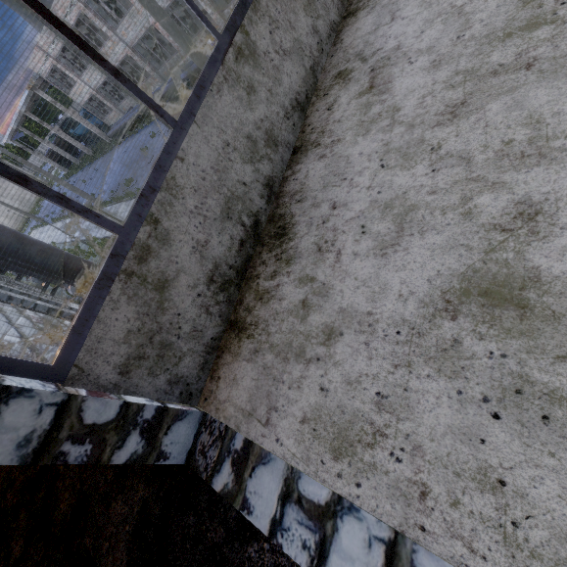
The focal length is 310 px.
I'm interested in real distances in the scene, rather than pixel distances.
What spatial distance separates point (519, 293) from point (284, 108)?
2115 millimetres

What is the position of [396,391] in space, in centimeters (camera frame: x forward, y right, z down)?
(131, 47, 45)

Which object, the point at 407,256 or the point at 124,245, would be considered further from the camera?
the point at 124,245

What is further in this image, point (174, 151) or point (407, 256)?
point (174, 151)

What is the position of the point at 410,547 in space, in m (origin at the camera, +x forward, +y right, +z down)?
(1.08, 0.43, 0.89)

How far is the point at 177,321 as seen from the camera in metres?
1.93

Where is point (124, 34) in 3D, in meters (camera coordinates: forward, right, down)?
(22.91, -11.74, -18.46)

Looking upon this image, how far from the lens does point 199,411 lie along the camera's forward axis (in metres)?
1.95

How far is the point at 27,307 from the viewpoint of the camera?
7012mm

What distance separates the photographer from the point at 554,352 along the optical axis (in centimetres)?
104

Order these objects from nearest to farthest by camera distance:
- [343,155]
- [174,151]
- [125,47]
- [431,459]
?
1. [431,459]
2. [174,151]
3. [343,155]
4. [125,47]

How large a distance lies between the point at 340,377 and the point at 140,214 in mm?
1356

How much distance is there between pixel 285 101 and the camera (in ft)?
8.06

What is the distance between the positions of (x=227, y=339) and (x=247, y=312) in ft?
0.74

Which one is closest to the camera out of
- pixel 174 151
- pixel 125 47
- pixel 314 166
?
pixel 174 151

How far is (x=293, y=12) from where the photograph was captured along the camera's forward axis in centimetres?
246

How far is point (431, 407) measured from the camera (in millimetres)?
1209

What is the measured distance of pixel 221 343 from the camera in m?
2.15

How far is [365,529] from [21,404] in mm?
1458

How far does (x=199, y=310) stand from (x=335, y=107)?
6.09ft

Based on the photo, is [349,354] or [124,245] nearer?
[349,354]

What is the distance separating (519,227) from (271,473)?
1.54 meters

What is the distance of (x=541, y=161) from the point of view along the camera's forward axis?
1.30m
